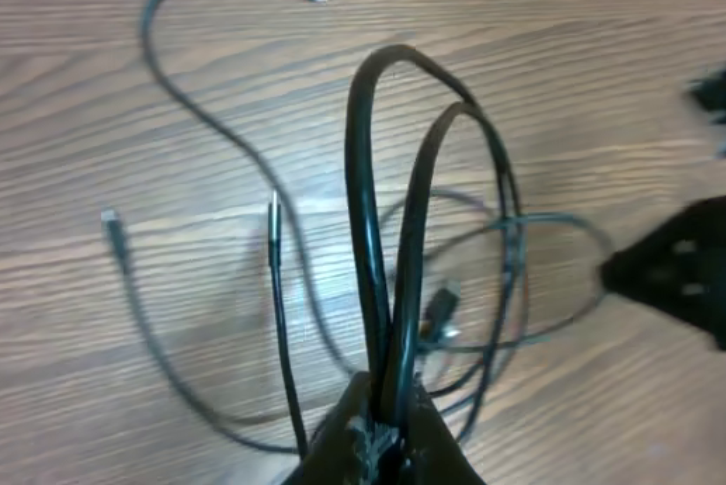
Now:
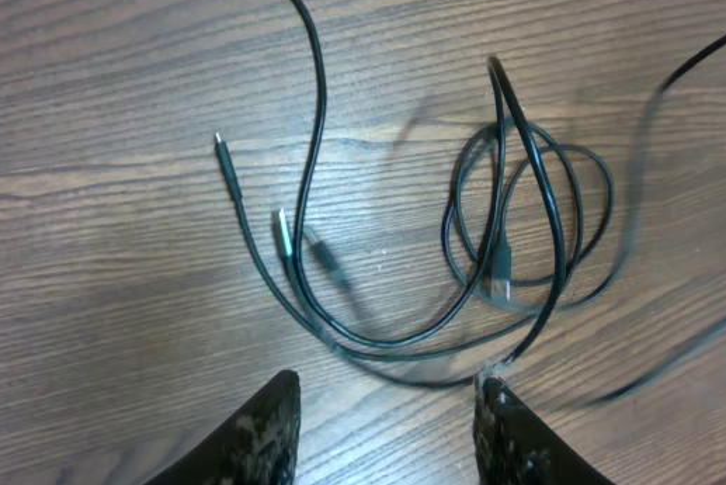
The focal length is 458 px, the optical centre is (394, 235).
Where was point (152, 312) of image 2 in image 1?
[53, 395]
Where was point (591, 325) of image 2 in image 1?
[526, 389]
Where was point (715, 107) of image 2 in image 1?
[641, 162]
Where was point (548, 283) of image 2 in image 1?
[475, 346]
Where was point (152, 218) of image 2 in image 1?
[58, 300]
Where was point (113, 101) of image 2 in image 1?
[25, 191]
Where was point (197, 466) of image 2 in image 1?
on the gripper
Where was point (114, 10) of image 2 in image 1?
[31, 109]
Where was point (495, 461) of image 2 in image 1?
on the gripper
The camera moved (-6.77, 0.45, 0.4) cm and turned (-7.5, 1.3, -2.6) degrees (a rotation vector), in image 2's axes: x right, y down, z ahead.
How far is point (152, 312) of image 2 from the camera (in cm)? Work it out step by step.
Same point in image 1: (53, 395)
Lens distortion: small
Corrected for the turn = (53, 395) rotated by (7.5, -1.3, 2.6) degrees = (43, 317)
Parallax in x = 43 - 152 = -109 px
Pixels from centre = 43 - 394 = -351 px
Depth = (focal length * move right - pixels from centre * move ahead) / parallax = (458 * (-6.77) - (-351) * 0.4) / (-109) = (-3100.66 - (-140.4)) / (-109) = -2960.26 / (-109) = 27.2 cm
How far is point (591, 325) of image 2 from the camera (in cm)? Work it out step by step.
Same point in image 1: (526, 389)
Lens distortion: small
Corrected for the turn = (526, 389) rotated by (7.5, -1.3, 2.6) degrees = (505, 329)
Parallax in x = 505 - 591 = -86 px
Pixels from centre = 505 - 394 = 111 px
Depth = (focal length * move right - pixels from centre * move ahead) / parallax = (458 * (-6.77) - 111 * 0.4) / (-86) = (-3100.66 - 44.4) / (-86) = -3145.06 / (-86) = 36.6 cm
